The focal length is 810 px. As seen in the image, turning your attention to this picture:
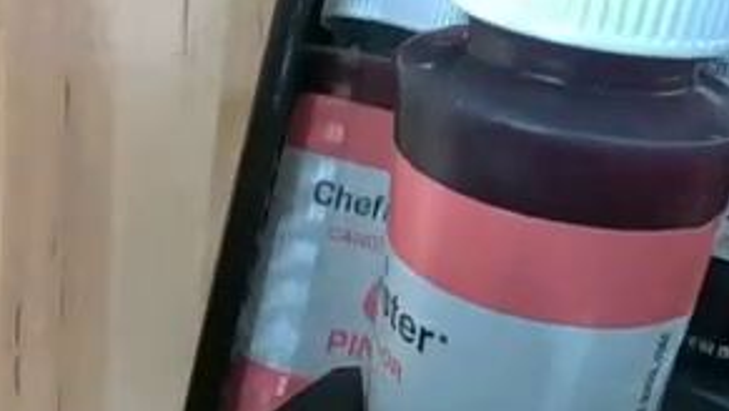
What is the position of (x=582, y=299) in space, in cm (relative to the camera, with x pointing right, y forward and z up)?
(1.9, 6.9, -0.8)

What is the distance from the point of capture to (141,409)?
0.516 ft

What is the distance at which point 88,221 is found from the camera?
0.499ft

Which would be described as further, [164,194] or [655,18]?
[164,194]

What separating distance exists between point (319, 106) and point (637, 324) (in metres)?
0.057

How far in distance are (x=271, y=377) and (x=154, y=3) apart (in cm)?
8.1

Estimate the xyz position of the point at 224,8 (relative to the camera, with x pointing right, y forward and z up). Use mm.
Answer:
(-26, 158, 37)

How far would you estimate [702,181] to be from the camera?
0.218 feet

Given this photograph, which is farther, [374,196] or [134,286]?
[134,286]

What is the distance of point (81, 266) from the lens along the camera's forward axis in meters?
0.152

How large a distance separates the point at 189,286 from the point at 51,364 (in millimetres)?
28

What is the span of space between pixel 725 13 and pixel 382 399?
49 mm

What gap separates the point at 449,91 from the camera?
68 millimetres

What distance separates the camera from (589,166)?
0.064 m

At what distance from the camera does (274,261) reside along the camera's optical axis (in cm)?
11.3

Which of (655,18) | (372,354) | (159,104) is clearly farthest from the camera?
(159,104)

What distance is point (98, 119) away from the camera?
15.2cm

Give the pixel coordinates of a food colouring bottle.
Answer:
(549, 271)
